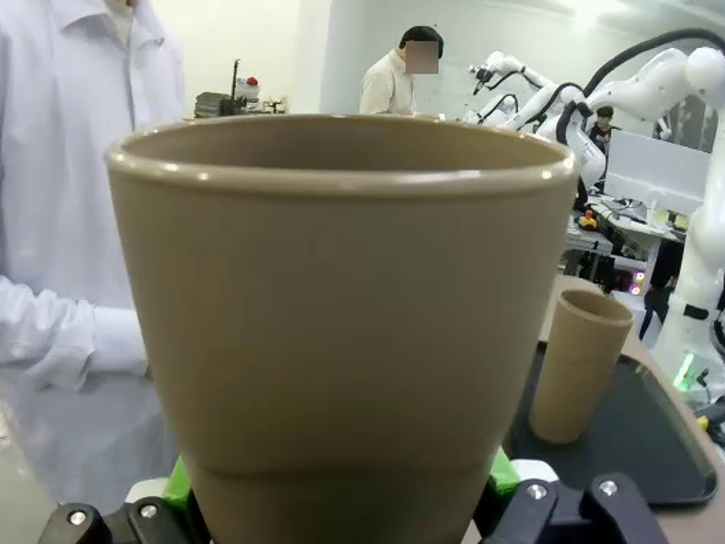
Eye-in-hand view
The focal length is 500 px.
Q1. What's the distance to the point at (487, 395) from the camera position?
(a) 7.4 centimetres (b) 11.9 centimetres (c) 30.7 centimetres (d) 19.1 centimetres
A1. a

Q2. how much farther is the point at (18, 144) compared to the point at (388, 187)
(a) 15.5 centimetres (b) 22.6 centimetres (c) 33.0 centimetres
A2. c

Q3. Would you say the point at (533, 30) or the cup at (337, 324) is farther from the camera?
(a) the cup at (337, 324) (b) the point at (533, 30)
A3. b

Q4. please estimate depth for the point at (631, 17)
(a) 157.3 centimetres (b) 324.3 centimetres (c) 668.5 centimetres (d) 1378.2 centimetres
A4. b

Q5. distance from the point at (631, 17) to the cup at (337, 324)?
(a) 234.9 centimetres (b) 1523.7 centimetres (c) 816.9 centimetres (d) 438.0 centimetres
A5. d

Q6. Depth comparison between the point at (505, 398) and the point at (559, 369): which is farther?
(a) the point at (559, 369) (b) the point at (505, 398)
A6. a

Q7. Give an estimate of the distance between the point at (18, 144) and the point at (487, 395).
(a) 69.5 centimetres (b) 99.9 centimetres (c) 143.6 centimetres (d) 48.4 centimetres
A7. d

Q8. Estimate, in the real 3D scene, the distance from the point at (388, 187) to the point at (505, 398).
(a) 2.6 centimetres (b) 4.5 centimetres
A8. b

